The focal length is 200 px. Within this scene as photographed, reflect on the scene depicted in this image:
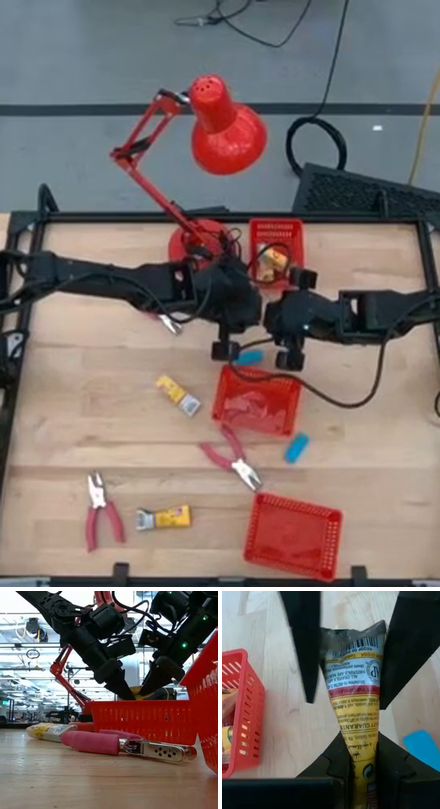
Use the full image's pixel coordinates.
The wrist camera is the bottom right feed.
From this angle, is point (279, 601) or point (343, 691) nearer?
point (343, 691)

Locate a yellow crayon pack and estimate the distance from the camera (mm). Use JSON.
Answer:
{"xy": [352, 700], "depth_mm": 81}

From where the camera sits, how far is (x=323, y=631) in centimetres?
9.1

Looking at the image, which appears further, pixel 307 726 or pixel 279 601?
pixel 279 601

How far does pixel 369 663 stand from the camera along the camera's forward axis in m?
0.084

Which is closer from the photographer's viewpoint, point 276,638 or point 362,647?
point 362,647

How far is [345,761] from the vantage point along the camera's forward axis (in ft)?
0.226

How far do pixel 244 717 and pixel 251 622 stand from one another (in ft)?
0.550

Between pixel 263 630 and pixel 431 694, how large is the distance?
224 millimetres

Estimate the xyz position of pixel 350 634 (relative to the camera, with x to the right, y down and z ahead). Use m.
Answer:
(0.009, -0.029, 0.088)

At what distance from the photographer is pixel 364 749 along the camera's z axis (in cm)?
7.9

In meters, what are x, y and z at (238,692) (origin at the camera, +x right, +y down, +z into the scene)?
(-0.079, -0.006, 0.170)

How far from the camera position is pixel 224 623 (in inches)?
11.53

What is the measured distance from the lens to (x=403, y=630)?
78mm

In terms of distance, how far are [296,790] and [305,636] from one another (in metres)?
0.057

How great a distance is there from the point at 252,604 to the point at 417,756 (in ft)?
0.979

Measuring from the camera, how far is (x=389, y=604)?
0.234m

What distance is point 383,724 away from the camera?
0.604 feet
